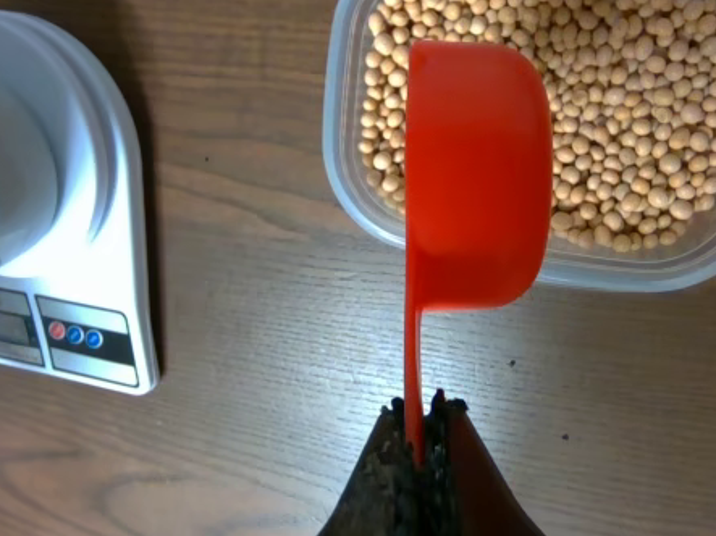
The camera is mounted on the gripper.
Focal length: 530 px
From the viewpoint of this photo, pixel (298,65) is 11 inches away.
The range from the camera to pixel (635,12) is 7 inches.
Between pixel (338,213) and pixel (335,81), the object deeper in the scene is pixel (338,213).
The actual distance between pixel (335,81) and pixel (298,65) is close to 3 inches.
